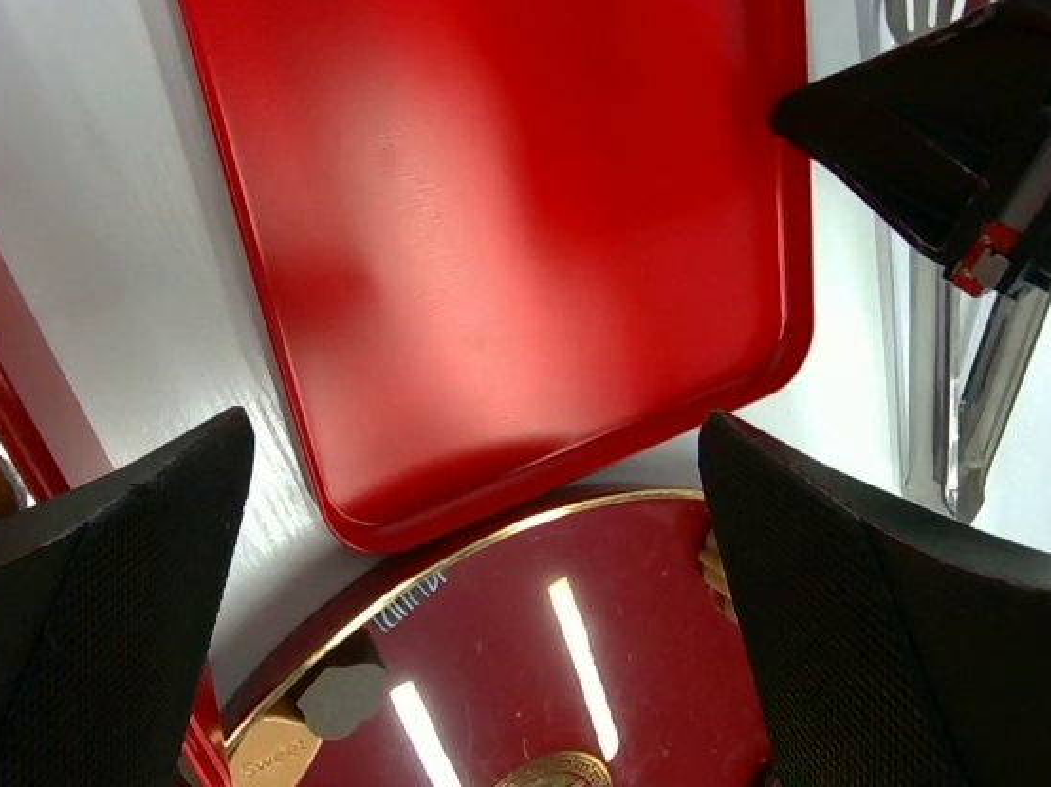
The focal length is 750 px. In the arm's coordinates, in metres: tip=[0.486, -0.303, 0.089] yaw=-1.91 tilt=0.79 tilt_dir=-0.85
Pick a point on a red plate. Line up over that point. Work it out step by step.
Red plate: pixel (520, 200)
Going straight down, the gripper lands at: (372, 357)
Error right in the picture ≈ 0.047 m
Error up in the picture ≈ 0.042 m
Picture right, in the arm's axes = (cos(yaw), sin(yaw)) = (cos(-1.91), sin(-1.91)) = (-0.333, -0.943)
Picture up, in the arm's axes = (-sin(yaw), cos(yaw)) = (0.943, -0.333)
Move = error right * picture right + error up * picture up = 0.047 * (-0.333, -0.943) + 0.042 * (0.943, -0.333) = (0.024, -0.058) m
Target = tip + move = (0.486, -0.303) + (0.024, -0.058) = (0.510, -0.361) m
Distance to move = sqrt(0.024^2 + (-0.058)^2) = 0.063 m
Lined up before the move (within 0.02 m)? 0.063 >= 0.02, so no
